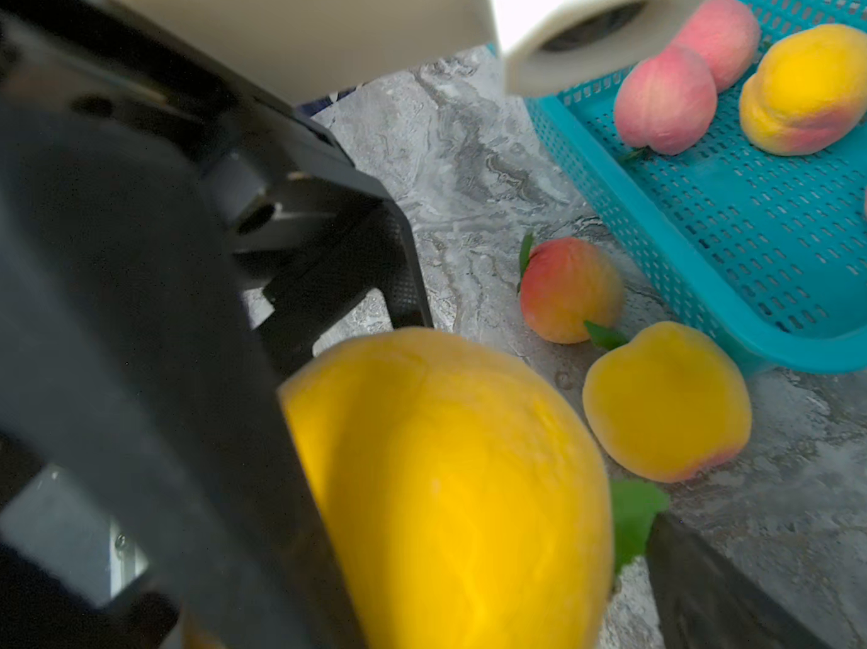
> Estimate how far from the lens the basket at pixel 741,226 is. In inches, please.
12.6 in
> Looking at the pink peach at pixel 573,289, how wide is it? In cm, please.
6.6 cm
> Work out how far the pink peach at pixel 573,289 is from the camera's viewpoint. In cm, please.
26.3 cm
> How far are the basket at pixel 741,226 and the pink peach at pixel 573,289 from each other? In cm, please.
16.3 cm
